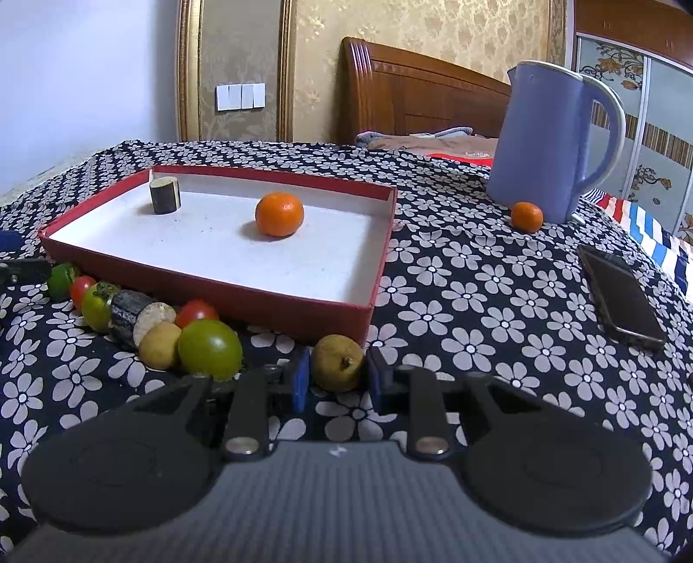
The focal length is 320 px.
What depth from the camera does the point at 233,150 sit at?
22.95 inches

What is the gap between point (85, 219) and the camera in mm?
272

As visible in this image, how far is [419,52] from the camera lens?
1.26 metres

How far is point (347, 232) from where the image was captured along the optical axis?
0.30 meters

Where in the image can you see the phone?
(620,299)

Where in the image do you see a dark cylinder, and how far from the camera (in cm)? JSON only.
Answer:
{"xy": [165, 195], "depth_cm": 30.6}

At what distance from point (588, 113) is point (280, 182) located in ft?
1.43

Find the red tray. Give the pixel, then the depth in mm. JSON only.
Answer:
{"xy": [277, 303], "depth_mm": 173}

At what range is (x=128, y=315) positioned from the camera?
0.507 ft

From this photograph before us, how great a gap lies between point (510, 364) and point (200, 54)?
3.717ft

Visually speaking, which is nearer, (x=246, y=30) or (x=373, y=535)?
(x=373, y=535)

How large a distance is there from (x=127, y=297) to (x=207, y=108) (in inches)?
38.88

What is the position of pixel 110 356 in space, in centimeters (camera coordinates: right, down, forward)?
(-13.2, 4.8, 15.0)

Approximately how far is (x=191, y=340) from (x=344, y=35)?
1347 millimetres

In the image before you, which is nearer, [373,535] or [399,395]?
[373,535]

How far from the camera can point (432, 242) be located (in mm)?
290

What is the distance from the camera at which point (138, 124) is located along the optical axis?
872mm

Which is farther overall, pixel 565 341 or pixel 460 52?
pixel 460 52

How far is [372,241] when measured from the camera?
284 millimetres

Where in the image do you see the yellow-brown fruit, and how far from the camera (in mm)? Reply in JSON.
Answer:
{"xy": [338, 363], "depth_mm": 134}

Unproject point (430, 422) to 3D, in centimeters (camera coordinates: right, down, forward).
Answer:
(2.1, 3.3, 6.5)
